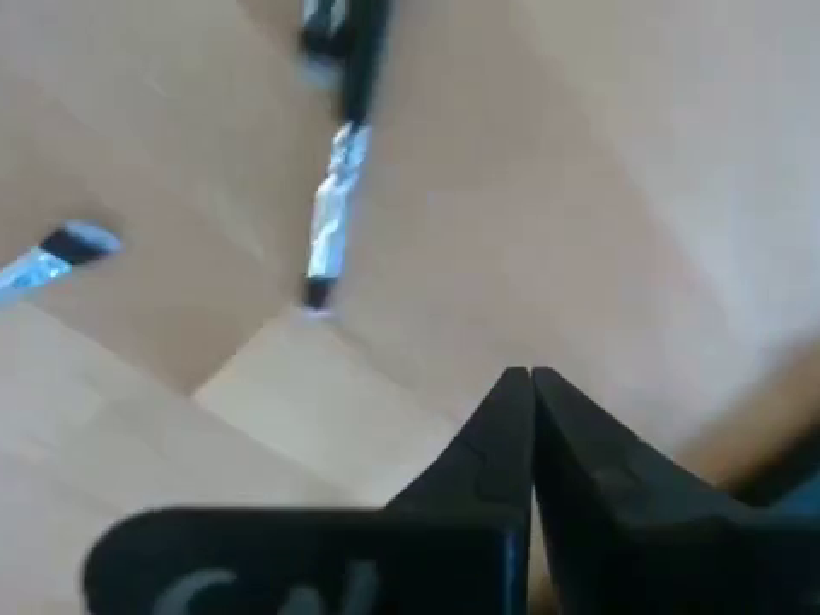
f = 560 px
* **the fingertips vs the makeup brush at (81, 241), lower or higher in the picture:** lower
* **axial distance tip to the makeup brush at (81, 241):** 0.046m
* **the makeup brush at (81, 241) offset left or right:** 0.117m to the left
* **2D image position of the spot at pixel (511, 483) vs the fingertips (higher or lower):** lower
